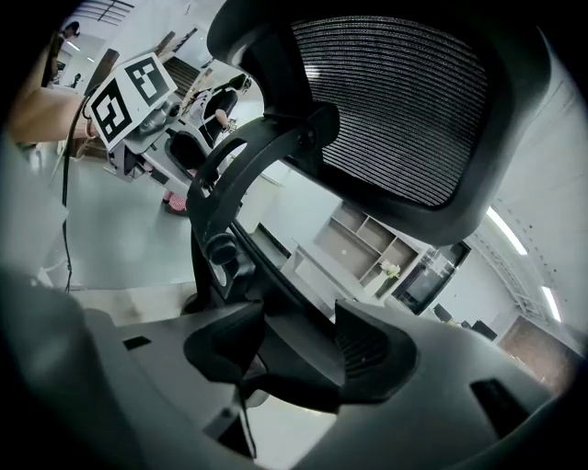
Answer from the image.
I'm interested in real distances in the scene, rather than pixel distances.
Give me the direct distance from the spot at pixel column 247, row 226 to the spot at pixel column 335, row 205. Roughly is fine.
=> It comes to 1.0 metres.
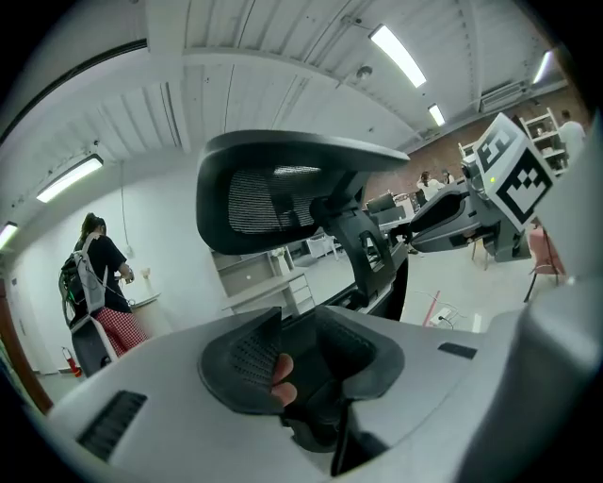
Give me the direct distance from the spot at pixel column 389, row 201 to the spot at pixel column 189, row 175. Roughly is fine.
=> It comes to 3.2 metres.
